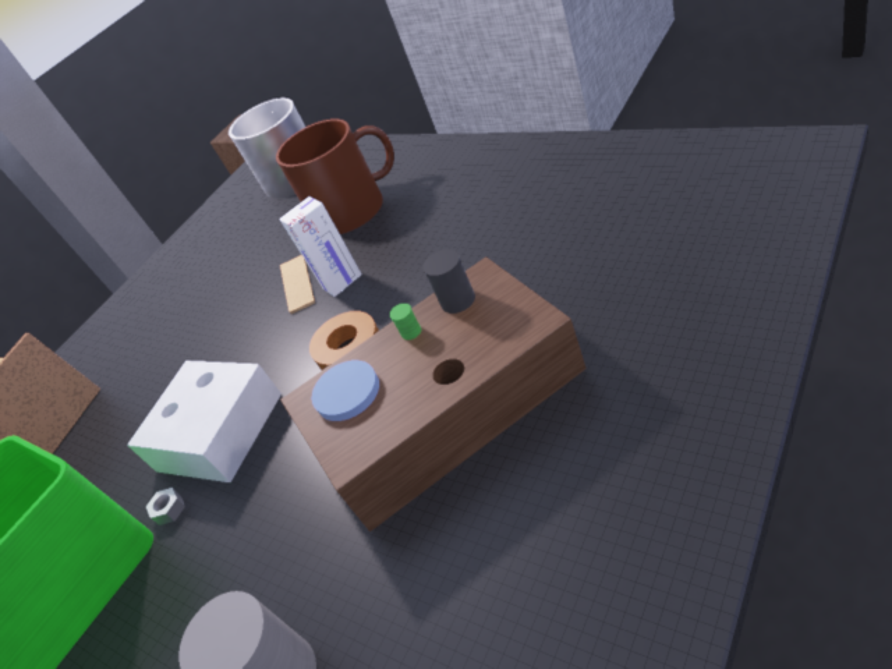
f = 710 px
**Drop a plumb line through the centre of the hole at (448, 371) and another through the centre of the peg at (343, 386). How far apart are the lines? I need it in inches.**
about 3 inches

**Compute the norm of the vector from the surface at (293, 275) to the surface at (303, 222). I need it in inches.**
about 5 inches

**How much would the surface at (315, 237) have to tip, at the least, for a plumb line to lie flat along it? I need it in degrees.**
about 0°

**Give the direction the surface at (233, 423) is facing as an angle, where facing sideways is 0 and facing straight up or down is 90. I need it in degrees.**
about 1°

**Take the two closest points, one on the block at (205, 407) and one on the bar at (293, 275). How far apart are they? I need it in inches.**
about 4 inches

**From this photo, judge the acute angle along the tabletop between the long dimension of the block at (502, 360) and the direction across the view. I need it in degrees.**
about 32°

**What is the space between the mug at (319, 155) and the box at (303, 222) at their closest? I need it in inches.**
about 3 inches

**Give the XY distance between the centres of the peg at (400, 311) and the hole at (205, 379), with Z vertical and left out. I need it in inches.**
about 8 inches

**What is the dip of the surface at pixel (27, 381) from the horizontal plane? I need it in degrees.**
about 77°

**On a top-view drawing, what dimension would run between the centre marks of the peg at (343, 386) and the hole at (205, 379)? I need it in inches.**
about 7 inches

